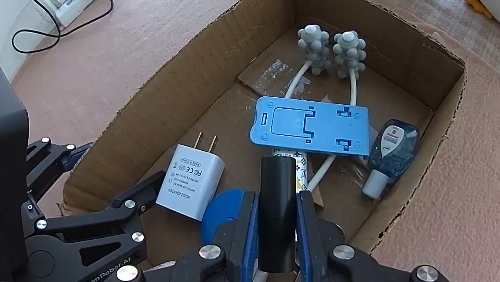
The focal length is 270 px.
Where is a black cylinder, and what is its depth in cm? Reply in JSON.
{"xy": [278, 198], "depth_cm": 11.2}
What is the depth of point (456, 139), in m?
0.190
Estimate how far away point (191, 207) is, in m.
0.169
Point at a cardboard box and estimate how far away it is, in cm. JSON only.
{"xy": [244, 56], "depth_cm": 23.1}
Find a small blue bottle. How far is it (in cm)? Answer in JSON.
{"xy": [393, 150], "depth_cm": 16.7}
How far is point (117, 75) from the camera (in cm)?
27.6
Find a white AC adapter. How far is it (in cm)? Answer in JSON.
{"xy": [192, 176], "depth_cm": 17.8}
